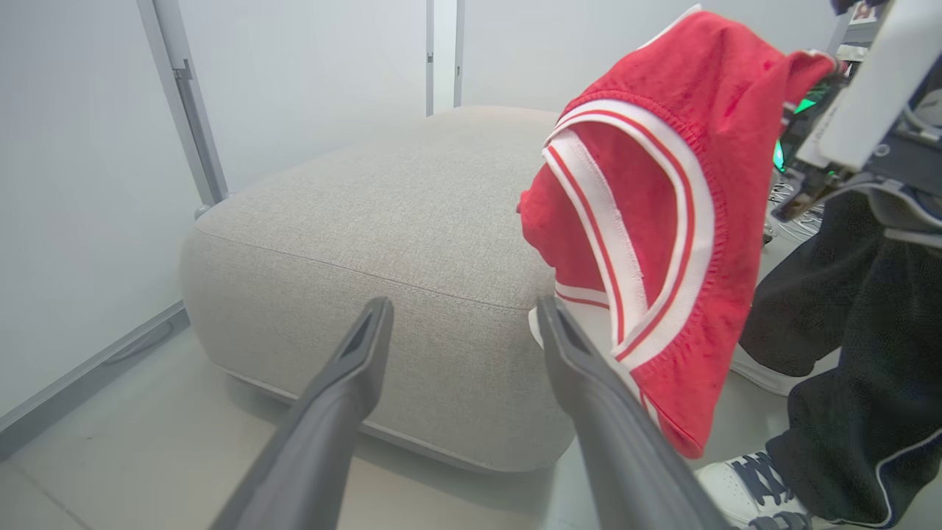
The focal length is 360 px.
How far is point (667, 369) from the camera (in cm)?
18.3
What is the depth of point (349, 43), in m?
1.009
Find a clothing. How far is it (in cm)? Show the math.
Location: (642, 203)
Edges: (536, 177), (759, 254)
Span in pixels = √((759 − 536)² + (254 − 177)²) = 236 px
Actual span ≈ 11.5 cm
Distance from the camera = focal length × actual span / span in pixels = 360 × 11.5 / 236 = 17.5 cm
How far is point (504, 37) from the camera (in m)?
1.287
